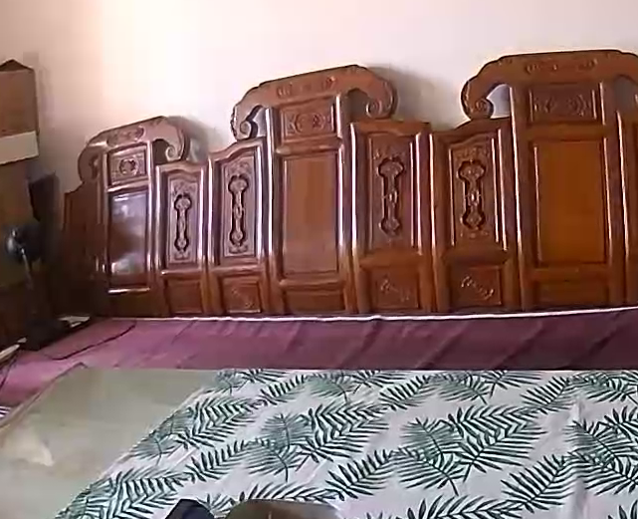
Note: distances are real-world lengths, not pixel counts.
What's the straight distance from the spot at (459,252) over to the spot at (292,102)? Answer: ~65.0 cm
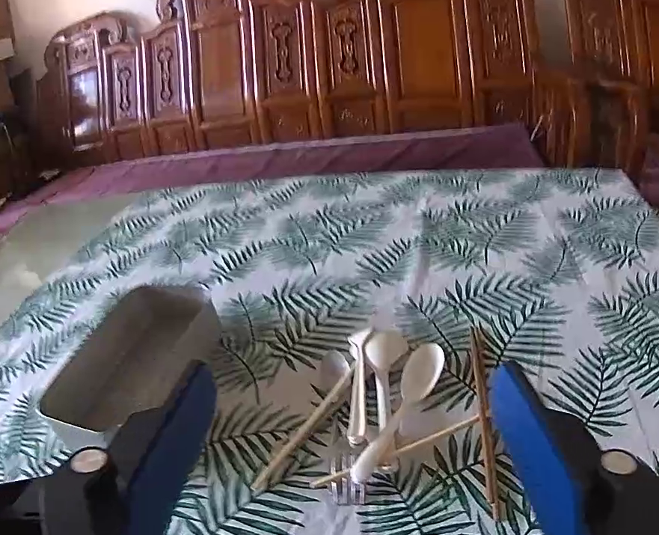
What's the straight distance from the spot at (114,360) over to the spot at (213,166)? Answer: ~100.3 cm
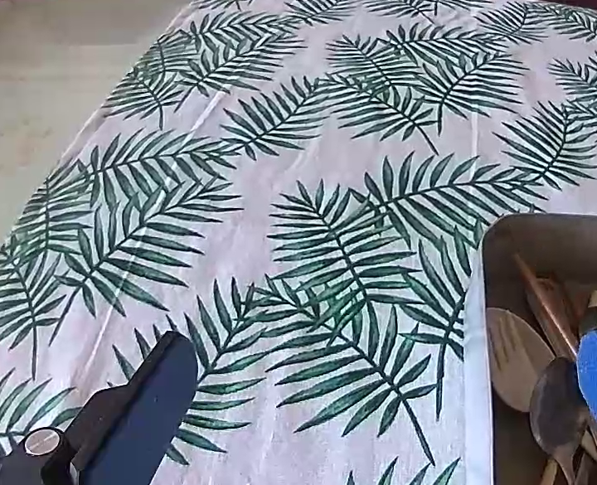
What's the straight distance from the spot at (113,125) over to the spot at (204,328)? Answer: ~20.8 cm
